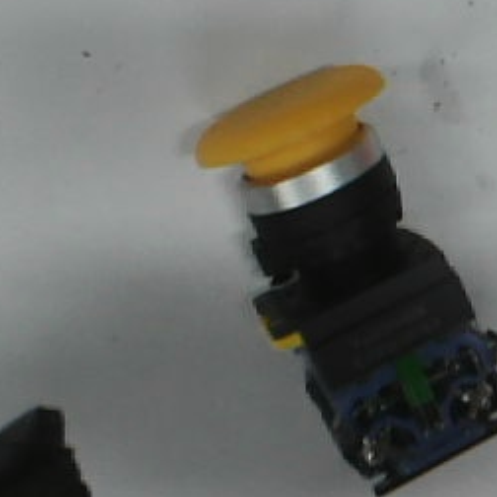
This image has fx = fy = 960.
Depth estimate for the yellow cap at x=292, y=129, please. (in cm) Maybe 17.5 cm.
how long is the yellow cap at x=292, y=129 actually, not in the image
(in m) I'd put the yellow cap at x=292, y=129 at 0.035 m.
